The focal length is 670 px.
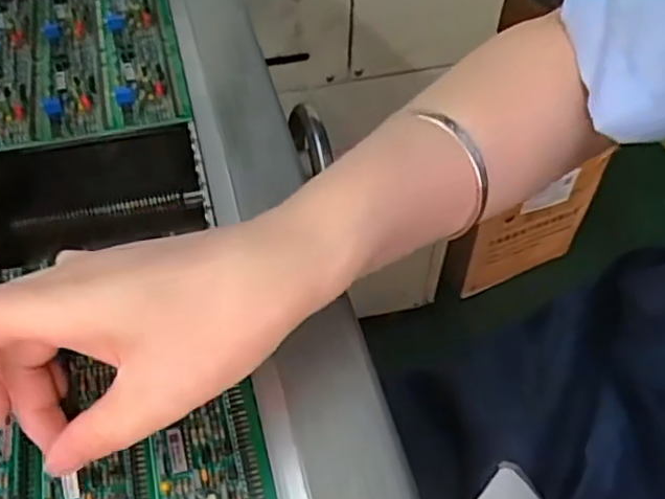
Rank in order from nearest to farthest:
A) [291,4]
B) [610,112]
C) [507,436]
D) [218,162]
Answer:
[610,112] < [218,162] < [507,436] < [291,4]

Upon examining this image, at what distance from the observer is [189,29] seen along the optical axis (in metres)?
0.418

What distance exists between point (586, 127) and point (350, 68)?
504 mm

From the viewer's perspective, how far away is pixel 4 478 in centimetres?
23.0

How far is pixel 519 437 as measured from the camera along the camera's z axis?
1.279ft

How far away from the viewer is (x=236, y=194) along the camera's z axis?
344 mm

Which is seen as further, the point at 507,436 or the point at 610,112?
the point at 507,436

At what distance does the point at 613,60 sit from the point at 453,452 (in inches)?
9.02

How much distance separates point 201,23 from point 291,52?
33.9cm

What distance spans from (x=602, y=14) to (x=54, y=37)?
319mm

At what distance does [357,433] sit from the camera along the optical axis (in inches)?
9.18

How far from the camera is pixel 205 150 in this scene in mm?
362

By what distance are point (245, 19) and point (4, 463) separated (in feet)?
1.010

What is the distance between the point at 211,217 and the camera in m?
0.334

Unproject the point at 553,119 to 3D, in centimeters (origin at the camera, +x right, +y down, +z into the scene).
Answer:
(9.6, -5.6, 30.9)

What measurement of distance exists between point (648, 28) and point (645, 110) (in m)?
0.030

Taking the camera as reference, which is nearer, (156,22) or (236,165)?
(236,165)

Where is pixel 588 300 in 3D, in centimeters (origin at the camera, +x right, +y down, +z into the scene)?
(15.8, 3.3, 43.0)

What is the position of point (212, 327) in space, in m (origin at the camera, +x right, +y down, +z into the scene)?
(-0.037, 0.024, 0.200)

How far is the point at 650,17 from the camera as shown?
27.1 centimetres

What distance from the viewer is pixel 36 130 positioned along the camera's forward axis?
14.54 inches

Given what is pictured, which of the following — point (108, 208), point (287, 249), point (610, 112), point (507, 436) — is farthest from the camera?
point (108, 208)

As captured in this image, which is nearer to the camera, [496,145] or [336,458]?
[336,458]
